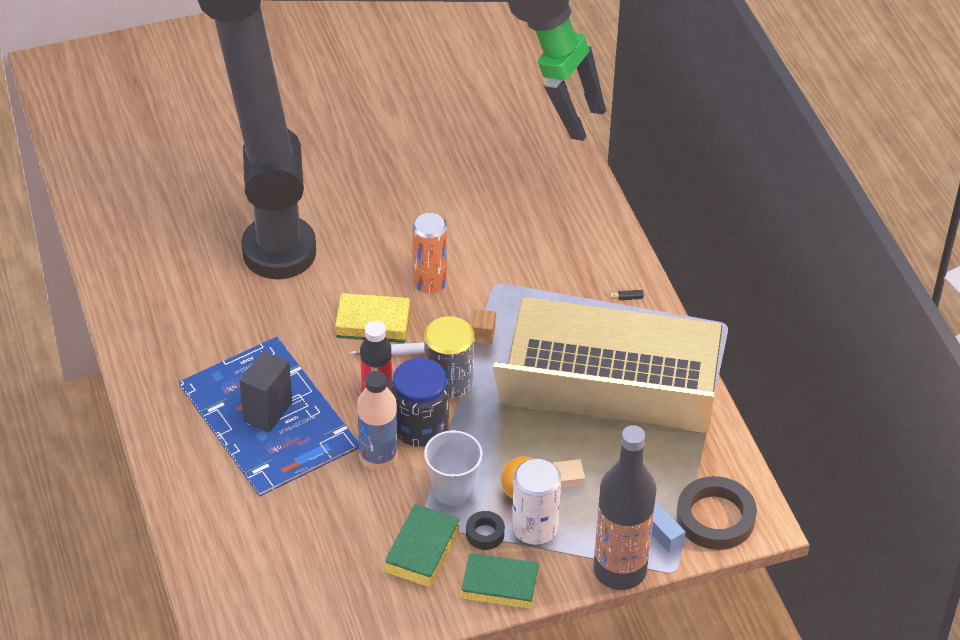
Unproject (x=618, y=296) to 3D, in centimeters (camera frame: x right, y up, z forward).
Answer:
(21.6, 3.7, 357.1)

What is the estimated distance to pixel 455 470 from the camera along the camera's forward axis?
3333mm

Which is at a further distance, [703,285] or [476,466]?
[703,285]

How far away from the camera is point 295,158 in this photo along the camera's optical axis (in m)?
3.469

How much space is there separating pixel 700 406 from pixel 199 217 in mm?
918

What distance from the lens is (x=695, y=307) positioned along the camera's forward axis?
171.11 inches

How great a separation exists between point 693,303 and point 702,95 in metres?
0.484

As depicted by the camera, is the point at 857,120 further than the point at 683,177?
Yes

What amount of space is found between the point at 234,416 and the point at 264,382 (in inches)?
4.33

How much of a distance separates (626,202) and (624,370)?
37.0cm

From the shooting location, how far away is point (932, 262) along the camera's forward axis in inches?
190.46

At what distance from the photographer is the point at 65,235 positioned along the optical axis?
11.988ft

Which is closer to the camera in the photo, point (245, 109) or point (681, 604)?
point (245, 109)

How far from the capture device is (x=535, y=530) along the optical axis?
323.0cm

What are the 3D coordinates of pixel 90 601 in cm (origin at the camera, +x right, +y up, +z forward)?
(-72.0, -52.0, 423.9)

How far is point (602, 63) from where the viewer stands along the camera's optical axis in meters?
5.238

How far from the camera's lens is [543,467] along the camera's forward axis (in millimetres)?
3199

